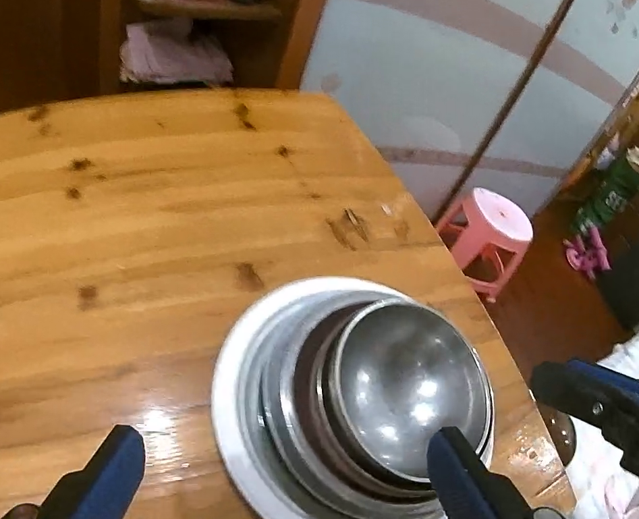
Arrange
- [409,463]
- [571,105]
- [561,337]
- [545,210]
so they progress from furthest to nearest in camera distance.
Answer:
1. [545,210]
2. [561,337]
3. [571,105]
4. [409,463]

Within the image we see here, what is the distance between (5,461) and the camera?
19.5 centimetres

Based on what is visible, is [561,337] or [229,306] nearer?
[229,306]

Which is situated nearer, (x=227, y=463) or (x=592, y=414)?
(x=592, y=414)

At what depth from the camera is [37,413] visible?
0.741 feet

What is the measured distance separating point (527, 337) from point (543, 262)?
1.815 ft

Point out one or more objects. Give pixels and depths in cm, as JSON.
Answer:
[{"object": "wooden table", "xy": [46, 304], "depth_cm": 28.1}, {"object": "white plate", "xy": [238, 473], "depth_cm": 23.1}, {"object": "steel bowl", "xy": [411, 391], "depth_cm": 22.8}]

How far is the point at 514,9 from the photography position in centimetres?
90.0

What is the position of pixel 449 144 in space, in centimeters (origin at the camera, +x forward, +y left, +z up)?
(128.5, -42.7, 38.3)

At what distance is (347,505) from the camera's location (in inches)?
8.03

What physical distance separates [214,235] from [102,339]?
14.4 centimetres

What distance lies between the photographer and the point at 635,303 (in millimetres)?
1695

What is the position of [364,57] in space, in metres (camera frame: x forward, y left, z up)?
(0.905, -0.115, 0.485)

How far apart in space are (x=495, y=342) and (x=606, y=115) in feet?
5.69

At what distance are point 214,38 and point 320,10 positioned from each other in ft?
1.66

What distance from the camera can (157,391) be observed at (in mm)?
267

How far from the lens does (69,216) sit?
1.126 feet

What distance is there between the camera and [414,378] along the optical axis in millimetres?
233
